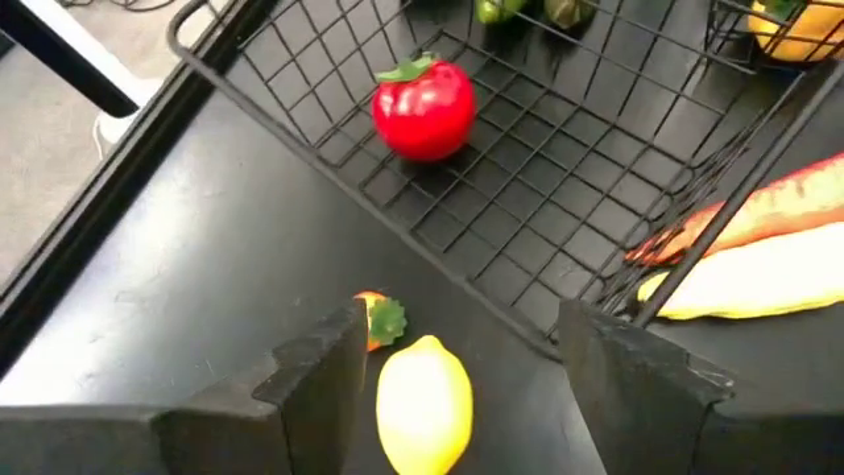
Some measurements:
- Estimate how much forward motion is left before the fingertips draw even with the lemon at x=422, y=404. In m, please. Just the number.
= 0.074
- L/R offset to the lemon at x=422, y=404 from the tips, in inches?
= left 0.5
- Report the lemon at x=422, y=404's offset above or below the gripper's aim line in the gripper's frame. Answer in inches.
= down 3.6
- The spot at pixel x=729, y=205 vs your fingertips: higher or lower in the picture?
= higher
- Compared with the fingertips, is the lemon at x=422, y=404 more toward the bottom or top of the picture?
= bottom
